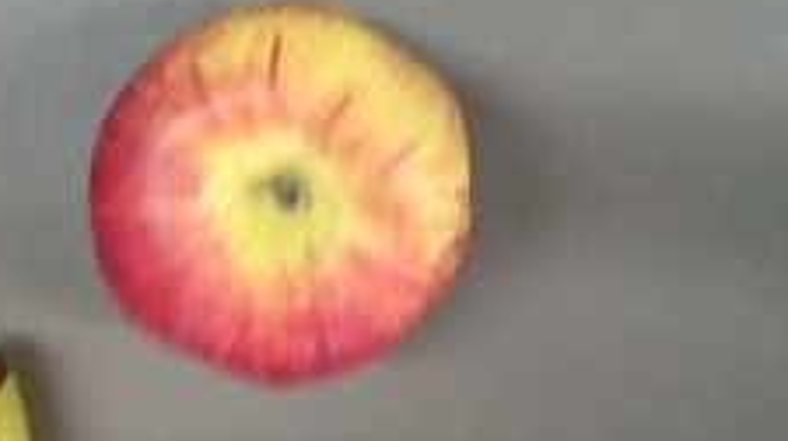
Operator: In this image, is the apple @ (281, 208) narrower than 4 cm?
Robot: nope
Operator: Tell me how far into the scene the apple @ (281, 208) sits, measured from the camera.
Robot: I'd estimate 24.3 cm.
